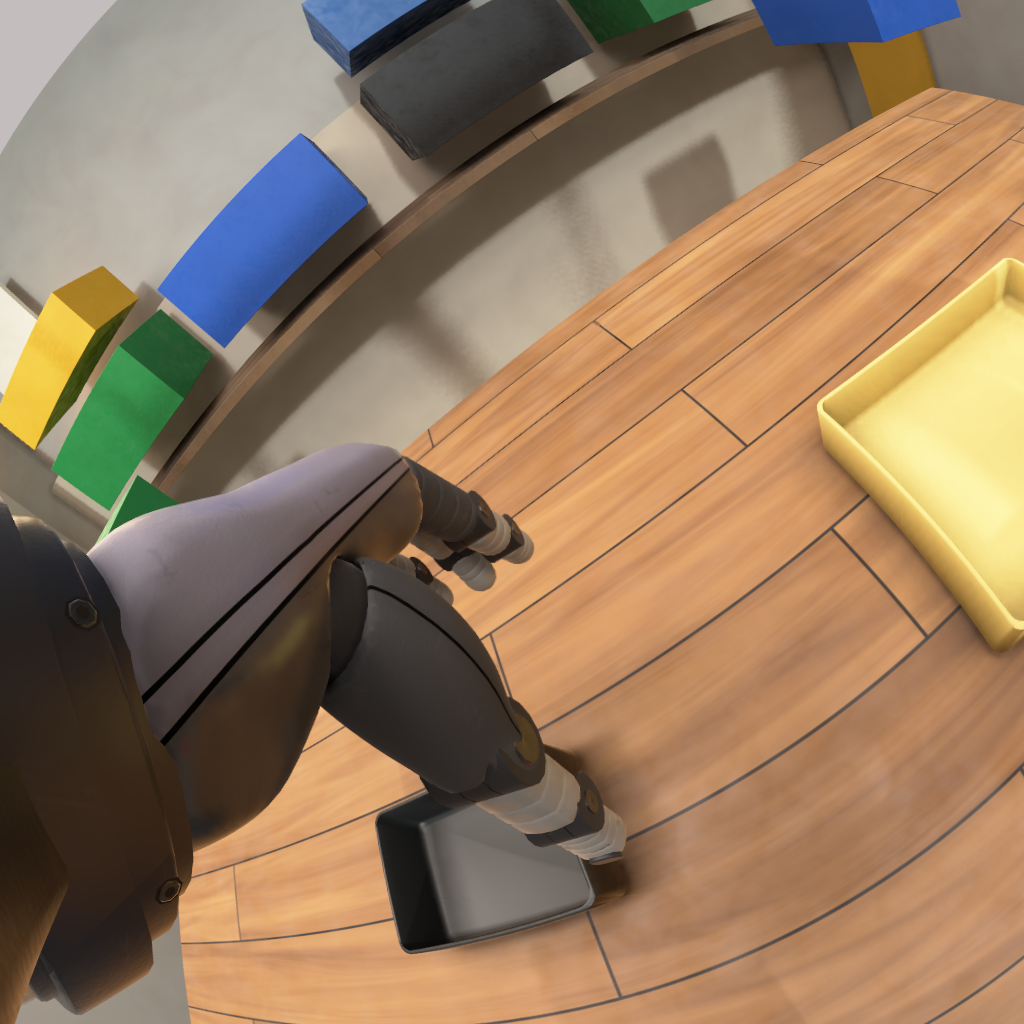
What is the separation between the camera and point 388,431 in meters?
2.186

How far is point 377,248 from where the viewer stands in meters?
1.298

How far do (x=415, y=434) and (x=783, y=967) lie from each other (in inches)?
88.44

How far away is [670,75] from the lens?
142.5cm

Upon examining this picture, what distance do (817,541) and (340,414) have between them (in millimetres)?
2068

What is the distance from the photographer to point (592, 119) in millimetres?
1519

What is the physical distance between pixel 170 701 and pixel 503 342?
216.8 centimetres

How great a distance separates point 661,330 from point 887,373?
260 millimetres

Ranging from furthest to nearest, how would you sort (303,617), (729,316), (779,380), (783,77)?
(783,77) → (729,316) → (779,380) → (303,617)

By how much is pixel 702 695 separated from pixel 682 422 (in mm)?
233

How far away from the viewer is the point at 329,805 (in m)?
0.399

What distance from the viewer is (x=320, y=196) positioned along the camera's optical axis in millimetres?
1116

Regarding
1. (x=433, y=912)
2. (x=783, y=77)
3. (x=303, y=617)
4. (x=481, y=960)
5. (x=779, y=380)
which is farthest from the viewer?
(x=783, y=77)

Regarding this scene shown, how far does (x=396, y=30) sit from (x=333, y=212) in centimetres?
64.0

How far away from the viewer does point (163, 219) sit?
4.587ft

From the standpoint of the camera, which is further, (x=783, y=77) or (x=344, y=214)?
(x=783, y=77)

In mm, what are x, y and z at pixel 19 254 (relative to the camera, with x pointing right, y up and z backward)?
(-2144, 1121, -1166)

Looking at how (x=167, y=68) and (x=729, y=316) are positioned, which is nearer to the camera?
(x=729, y=316)

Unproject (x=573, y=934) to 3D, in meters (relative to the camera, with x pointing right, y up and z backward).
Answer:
(0.038, -0.263, -0.228)

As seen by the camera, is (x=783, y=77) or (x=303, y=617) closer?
(x=303, y=617)

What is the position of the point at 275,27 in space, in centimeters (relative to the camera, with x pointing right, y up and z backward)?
(-88.5, 181.4, -105.8)

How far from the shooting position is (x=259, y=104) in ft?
4.113

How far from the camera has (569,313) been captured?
81.23 inches
